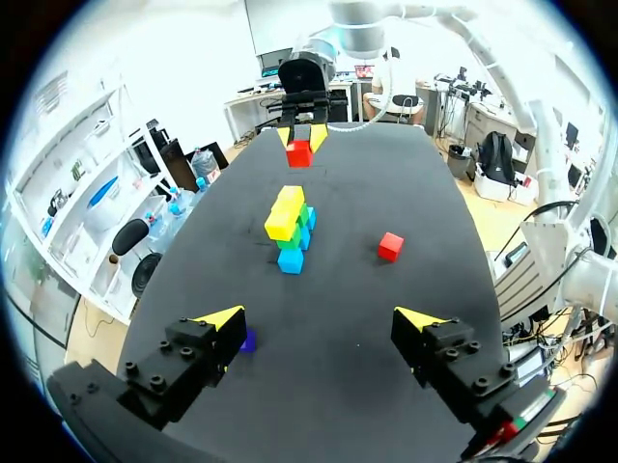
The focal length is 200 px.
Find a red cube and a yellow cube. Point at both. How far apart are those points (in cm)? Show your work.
Red cube: at (391, 245), depth ≈ 29.6 cm
Yellow cube: at (280, 226), depth ≈ 26.8 cm
Offset in the image plane ≈ 16.4 cm
Depth offset = 29.6 − 26.8 = 2.8 cm
Distance = √(offset in the image plane² + depth offset²) = √(16.4² + 2.8²) = 16.6 cm
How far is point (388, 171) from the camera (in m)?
0.474
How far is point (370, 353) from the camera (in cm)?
22.6
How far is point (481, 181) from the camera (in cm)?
134.8
